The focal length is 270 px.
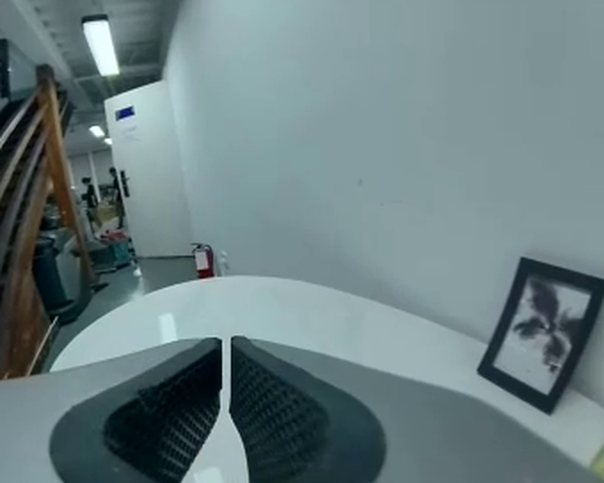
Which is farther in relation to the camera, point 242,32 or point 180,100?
point 180,100

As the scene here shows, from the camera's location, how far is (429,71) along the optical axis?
35.8 centimetres

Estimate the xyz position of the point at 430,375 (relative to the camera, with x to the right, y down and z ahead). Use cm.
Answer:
(18.1, 18.2, 35.6)

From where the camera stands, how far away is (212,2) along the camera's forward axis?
34.75 inches

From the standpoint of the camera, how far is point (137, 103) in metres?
2.480

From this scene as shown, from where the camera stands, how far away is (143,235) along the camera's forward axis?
123.87 inches

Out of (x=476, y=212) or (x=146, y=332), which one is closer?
(x=476, y=212)

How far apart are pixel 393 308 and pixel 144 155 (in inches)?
126.02

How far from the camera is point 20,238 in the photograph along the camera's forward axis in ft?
3.930

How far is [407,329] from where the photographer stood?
45.4 centimetres

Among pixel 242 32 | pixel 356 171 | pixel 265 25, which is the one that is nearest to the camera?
pixel 356 171

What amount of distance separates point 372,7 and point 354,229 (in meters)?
0.437

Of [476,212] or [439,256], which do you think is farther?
[439,256]

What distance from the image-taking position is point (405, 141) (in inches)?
17.20

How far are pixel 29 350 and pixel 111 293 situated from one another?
3.878ft

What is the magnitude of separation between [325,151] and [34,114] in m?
2.612

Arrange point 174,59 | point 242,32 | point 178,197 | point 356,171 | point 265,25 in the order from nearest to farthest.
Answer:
point 356,171 → point 265,25 → point 242,32 → point 174,59 → point 178,197

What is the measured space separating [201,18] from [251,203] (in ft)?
3.348

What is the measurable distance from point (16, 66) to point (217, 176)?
550.2 centimetres

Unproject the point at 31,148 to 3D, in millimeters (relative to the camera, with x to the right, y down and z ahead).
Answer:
(-2142, -720, 1384)

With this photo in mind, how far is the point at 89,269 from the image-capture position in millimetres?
2224

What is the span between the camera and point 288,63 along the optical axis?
623 millimetres

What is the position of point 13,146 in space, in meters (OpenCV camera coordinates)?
(-1.992, -0.636, 1.127)
